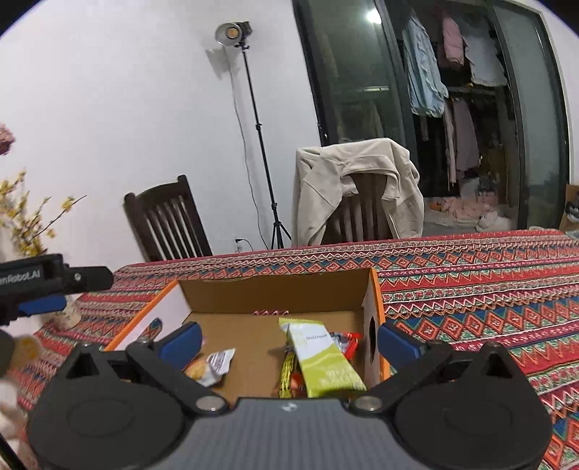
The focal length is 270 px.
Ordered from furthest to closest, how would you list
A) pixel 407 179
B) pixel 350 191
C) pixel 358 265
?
1. pixel 350 191
2. pixel 407 179
3. pixel 358 265

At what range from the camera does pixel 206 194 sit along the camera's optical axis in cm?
135.5

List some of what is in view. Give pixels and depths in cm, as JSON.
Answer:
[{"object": "green-and-white bar packet", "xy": [322, 362], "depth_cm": 24.1}, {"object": "orange-and-white packet", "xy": [212, 365], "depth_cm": 30.1}, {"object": "light stand", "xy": [261, 145], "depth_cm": 169.7}]

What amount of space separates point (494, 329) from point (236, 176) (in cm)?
163.4

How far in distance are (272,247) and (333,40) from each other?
1.687 meters

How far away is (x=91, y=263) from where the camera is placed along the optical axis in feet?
2.238

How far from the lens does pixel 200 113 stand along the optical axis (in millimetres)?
1282

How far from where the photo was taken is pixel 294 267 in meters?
0.573

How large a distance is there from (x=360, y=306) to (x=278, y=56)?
186.0cm

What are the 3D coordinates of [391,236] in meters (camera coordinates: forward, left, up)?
(1.135, -0.447, 0.112)

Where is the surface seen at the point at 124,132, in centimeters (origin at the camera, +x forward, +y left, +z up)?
(80.5, 64.0, 50.0)

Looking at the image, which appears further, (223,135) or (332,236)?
(223,135)

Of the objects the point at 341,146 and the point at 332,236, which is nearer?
the point at 341,146

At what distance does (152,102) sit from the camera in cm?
93.0

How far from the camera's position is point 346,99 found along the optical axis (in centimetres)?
169.3

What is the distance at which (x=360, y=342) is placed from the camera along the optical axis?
32.3 cm

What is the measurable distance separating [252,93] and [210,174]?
2.293 ft

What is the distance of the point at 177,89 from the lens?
3.586 feet
